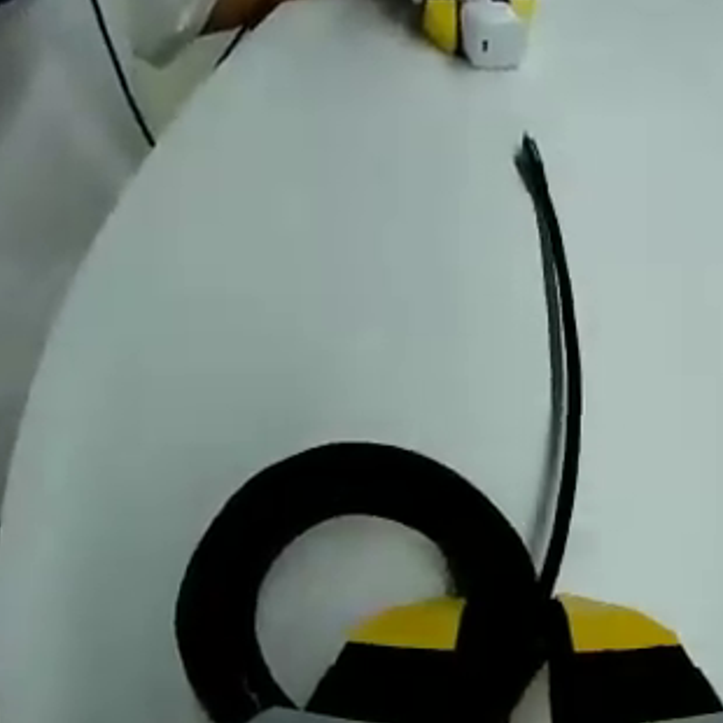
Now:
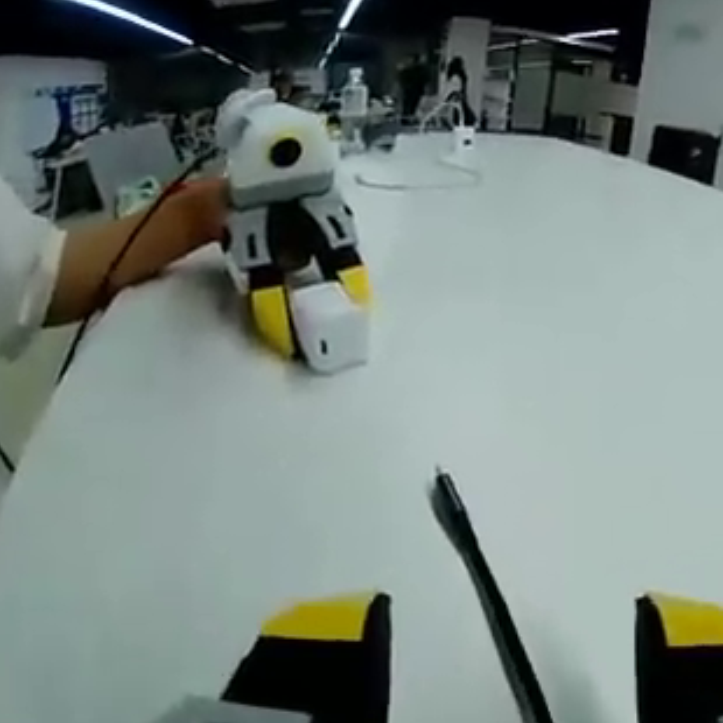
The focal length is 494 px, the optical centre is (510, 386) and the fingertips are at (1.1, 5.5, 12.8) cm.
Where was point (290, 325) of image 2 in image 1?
[457, 27]
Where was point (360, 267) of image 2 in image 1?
out of view
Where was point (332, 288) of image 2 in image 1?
[500, 6]
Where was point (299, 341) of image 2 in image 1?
[463, 41]
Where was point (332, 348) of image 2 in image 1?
[492, 48]
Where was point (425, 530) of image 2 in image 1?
[508, 180]
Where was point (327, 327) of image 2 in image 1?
[491, 31]
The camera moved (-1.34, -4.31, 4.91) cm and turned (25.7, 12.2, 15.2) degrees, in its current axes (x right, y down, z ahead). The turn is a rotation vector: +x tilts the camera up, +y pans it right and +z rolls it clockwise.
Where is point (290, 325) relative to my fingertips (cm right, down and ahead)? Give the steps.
In image 1: (457, 27)
Lens distortion: too large to triangulate
Depth by eye ≈ 27.4 cm
Right of the camera ≈ -13.2 cm
Down from the camera ≈ -3.7 cm
From the fingertips = (right, down, depth) − fingertips = (-13.2, -3.7, 27.4) − (1.1, 5.5, 12.8) = (-14.3, -9.2, 14.6) cm
If I closed now, would that point be between the fingertips? no
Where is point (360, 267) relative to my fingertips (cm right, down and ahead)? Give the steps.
In image 1: out of view, so can't triangulate
Depth by eye ≈ 30.3 cm
Right of the camera ≈ -9.7 cm
Down from the camera ≈ -7.7 cm
From the fingertips = (right, down, depth) − fingertips = (-9.7, -7.7, 30.3) − (1.1, 5.5, 12.8) = (-10.8, -13.2, 17.5) cm
If I closed now, would that point be between the fingertips? no
